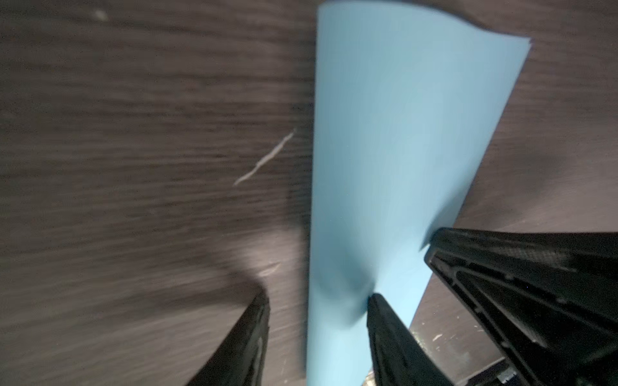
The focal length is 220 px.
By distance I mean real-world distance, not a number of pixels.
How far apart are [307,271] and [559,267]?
0.10 meters

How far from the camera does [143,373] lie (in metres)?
0.09

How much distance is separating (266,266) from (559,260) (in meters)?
0.11

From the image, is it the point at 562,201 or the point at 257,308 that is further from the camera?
the point at 562,201

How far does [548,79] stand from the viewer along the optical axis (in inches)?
3.76

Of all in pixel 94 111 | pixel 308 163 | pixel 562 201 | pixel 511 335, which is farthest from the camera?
pixel 562 201

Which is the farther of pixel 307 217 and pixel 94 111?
pixel 307 217

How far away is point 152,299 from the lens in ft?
0.26

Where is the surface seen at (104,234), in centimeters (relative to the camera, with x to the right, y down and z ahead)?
(-6.1, 1.4, 6.2)

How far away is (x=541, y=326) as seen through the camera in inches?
3.44

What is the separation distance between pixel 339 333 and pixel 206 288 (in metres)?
0.07

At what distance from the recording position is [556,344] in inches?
3.33

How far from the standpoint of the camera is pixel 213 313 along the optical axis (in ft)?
0.30

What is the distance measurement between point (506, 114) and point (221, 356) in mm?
139

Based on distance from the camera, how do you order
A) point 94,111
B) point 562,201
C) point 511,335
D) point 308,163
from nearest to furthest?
1. point 94,111
2. point 308,163
3. point 511,335
4. point 562,201

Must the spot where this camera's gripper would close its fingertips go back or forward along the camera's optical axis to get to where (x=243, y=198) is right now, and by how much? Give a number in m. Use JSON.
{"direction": "back", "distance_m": 0.022}

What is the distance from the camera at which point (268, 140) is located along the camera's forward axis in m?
0.07

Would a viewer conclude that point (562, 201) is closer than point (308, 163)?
No

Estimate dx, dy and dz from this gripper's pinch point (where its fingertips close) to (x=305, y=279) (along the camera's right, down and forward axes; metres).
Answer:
(-0.004, -0.009, 0.009)

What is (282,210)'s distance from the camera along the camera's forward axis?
0.08 m

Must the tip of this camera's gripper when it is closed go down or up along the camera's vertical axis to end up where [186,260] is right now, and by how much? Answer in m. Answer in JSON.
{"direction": "up", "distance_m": 0.026}

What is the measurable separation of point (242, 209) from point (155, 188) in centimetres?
2.5

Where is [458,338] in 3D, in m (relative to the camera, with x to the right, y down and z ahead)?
(0.154, 0.156, 0.233)

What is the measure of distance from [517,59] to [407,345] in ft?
0.35

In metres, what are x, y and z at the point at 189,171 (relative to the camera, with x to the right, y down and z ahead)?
(-0.037, -0.004, 0.063)

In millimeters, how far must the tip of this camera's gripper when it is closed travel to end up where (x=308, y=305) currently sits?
19

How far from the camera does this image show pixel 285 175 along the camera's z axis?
0.07 meters
